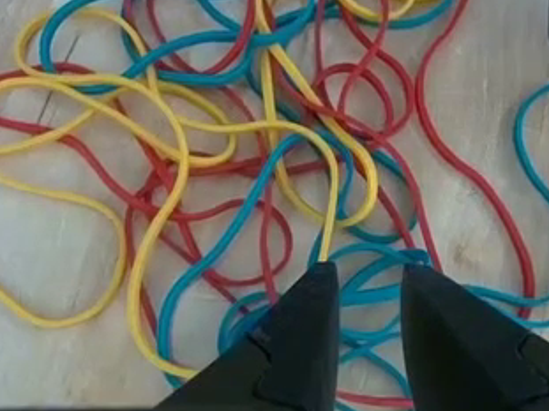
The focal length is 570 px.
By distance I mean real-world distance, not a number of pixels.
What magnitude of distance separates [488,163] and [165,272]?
0.103m

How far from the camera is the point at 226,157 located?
16.9cm

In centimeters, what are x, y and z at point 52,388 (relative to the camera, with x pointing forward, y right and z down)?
(15.6, -5.7, 4.8)

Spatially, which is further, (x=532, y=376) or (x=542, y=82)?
(x=542, y=82)

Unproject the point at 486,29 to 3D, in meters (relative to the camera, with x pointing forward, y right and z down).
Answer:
(0.189, 0.072, -0.060)

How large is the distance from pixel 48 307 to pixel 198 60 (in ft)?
0.273

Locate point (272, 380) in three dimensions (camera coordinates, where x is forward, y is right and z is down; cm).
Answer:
(6.3, 0.0, 1.9)

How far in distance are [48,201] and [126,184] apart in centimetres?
2.2

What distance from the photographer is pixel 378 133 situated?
0.571 ft

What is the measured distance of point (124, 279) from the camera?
163 mm

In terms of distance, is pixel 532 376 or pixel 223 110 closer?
pixel 532 376

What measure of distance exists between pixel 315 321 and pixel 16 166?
0.123 meters

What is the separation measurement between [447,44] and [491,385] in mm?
146

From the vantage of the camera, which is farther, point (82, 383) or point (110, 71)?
point (110, 71)

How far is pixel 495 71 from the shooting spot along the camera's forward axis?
18.5 centimetres

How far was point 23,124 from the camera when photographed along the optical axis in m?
0.172

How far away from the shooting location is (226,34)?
0.580 feet

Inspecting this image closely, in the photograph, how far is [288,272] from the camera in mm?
165

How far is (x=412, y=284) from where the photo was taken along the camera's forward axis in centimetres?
9.8

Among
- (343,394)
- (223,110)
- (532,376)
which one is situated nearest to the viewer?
(532,376)

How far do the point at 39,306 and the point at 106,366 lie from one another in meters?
0.024

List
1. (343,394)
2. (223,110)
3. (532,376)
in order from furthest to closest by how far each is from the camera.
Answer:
(223,110)
(343,394)
(532,376)

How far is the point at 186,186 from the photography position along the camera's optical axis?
6.67 inches
